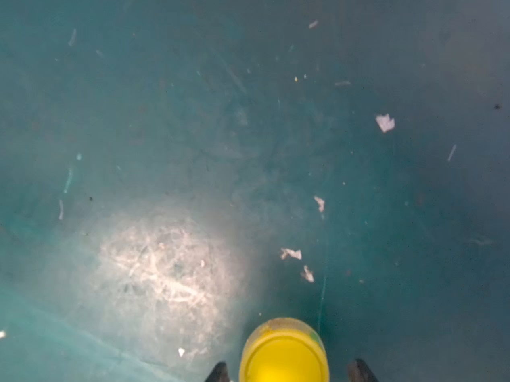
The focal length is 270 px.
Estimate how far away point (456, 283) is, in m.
0.11
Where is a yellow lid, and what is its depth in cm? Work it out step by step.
Pixel: (285, 370)
Edge pixels: (240, 370), (328, 370)
Size in the image = 328 - 240 = 88 px
Actual size ≈ 3.0 cm
Depth = focal length × actual size / size in the image = 270 × 3.0 / 88 = 9.2 cm
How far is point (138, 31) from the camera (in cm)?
10.3
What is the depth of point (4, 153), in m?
0.10
